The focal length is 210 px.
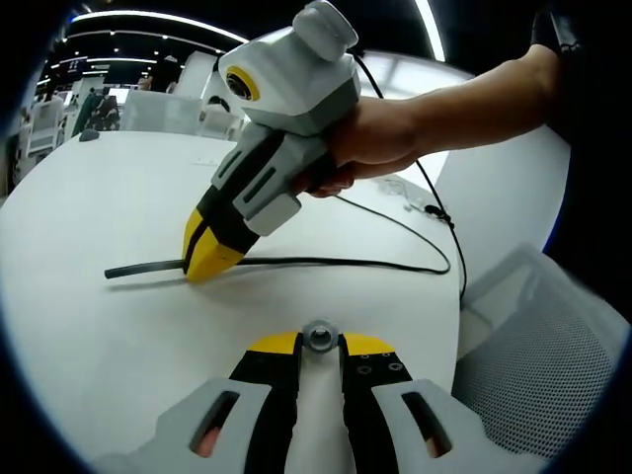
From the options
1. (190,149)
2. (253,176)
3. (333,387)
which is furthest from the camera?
(190,149)

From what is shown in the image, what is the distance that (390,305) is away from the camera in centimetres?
20.9

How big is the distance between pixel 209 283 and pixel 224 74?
0.469 feet

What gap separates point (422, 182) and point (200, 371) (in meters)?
2.559

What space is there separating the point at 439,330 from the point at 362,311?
0.106 meters

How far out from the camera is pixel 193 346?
0.093 m

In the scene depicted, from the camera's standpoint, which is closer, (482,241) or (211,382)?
(211,382)

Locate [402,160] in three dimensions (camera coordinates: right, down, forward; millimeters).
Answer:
(67, -64, 153)

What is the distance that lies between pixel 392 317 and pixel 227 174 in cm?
19.5

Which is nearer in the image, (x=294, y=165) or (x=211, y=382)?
(x=211, y=382)

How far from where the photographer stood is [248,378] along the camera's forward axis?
0.062m

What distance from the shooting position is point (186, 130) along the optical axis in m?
0.798

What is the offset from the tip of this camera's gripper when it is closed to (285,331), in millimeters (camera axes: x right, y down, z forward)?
(-27, 6, 19)

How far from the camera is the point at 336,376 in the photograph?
113 mm

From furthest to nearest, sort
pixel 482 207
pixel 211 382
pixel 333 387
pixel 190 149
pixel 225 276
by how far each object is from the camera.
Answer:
pixel 482 207
pixel 190 149
pixel 225 276
pixel 333 387
pixel 211 382

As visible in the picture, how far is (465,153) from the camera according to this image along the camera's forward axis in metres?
1.769

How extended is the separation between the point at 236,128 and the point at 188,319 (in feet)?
12.459

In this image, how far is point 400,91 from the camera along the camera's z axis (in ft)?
6.946

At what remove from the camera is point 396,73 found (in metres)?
2.086

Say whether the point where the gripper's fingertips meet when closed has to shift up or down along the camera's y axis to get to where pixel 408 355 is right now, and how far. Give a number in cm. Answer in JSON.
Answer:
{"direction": "down", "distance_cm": 4.2}

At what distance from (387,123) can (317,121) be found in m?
0.051

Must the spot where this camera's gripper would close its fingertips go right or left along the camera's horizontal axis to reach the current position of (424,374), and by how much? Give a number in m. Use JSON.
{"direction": "right", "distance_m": 0.084}

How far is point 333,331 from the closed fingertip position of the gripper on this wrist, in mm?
6

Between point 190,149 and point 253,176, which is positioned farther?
point 190,149

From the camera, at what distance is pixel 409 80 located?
2005mm

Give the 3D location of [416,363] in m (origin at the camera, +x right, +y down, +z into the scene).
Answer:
(0.082, 0.107, 0.142)

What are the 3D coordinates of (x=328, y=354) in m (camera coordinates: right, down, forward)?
(0.006, 0.079, 0.129)
